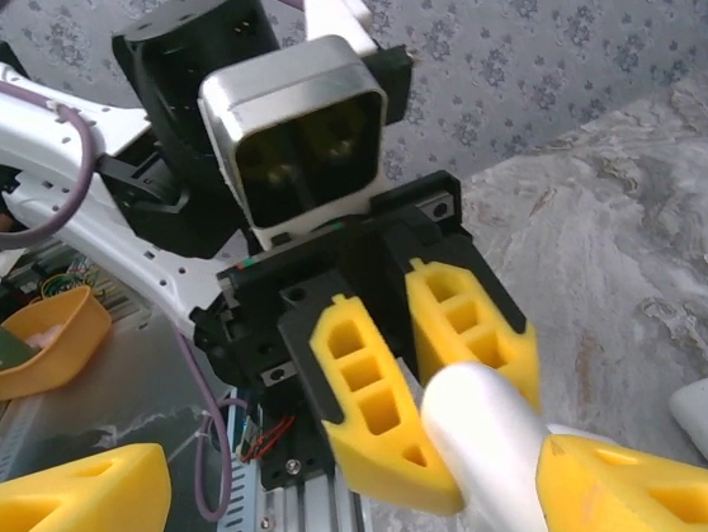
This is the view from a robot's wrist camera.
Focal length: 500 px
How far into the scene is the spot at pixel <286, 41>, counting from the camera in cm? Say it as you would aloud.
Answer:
sixty centimetres
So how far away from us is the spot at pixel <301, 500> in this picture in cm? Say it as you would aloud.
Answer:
forty-two centimetres
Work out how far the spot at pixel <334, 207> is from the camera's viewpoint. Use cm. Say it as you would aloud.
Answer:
eighteen centimetres
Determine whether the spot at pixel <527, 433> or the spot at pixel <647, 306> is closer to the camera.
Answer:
the spot at pixel <527, 433>
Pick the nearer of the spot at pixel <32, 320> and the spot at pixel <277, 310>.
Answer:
the spot at pixel <277, 310>
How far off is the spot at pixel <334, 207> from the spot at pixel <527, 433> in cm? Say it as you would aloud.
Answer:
ten centimetres
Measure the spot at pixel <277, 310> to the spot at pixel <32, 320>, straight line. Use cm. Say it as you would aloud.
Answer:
eighty-three centimetres
